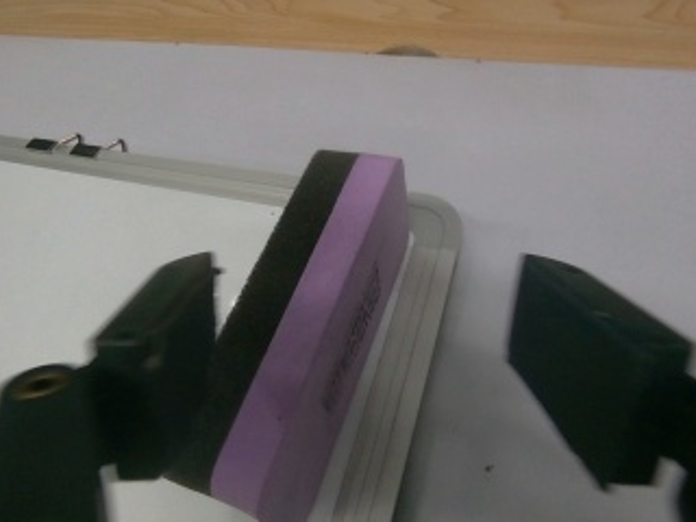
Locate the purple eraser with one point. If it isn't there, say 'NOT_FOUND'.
(x=325, y=327)
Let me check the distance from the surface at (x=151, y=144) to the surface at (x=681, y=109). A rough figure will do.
262 millimetres.
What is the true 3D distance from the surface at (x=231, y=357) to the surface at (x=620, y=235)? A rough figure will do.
158 millimetres.
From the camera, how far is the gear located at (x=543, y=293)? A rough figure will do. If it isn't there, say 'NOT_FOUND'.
NOT_FOUND
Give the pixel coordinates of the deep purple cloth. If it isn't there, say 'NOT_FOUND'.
NOT_FOUND
